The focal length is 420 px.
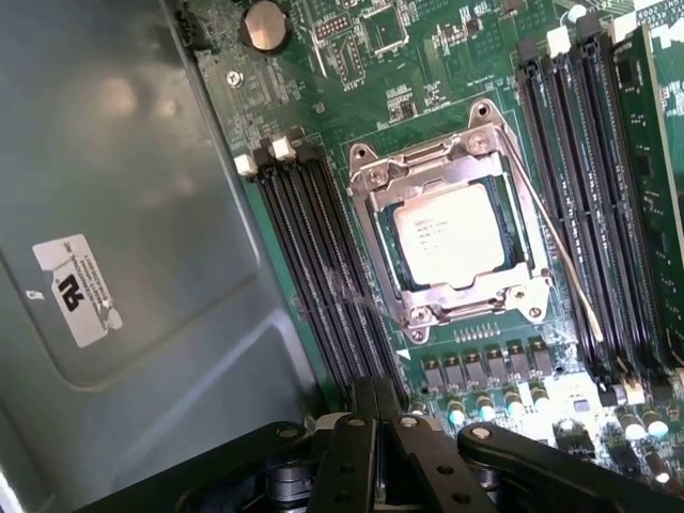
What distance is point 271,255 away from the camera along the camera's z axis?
0.22m

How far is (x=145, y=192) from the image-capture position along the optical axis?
0.505 feet

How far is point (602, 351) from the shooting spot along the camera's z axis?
0.19 metres

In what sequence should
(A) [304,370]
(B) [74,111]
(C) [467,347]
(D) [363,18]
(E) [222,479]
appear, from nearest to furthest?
(E) [222,479] < (B) [74,111] < (D) [363,18] < (C) [467,347] < (A) [304,370]

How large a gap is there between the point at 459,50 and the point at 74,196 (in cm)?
15.4

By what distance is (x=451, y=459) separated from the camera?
0.09 metres

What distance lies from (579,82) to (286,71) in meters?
0.12

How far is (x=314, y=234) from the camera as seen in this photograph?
0.21 meters

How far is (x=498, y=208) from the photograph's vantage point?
0.599 feet

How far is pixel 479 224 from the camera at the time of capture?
0.18 metres

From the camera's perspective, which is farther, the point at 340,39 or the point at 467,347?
the point at 467,347

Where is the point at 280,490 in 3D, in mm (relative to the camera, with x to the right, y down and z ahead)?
(-14, 52, 95)

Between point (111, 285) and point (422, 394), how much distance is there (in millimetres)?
161

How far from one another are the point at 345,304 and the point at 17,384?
0.14 metres

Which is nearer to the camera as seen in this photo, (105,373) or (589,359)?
(105,373)

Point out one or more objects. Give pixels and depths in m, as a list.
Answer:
- cpu [449,235]: 0.188 m
- metal socket bracket [429,176]: 0.183 m

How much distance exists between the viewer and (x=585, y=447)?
207mm

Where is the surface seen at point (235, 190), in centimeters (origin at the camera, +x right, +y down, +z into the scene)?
(-5.3, -3.5, 21.0)
